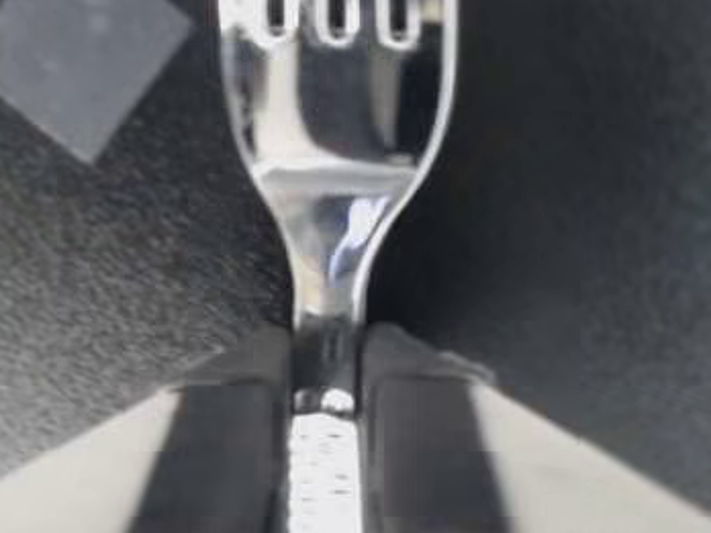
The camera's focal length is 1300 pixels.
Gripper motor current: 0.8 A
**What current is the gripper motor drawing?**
The gripper motor is drawing 0.8 A.

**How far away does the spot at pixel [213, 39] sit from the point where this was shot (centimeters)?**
15.0 centimeters

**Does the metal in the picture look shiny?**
Yes, it does

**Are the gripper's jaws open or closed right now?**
Closed around the handle

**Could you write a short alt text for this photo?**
A robot gripper holds a shiny metal fork above a dark, speckled surface.

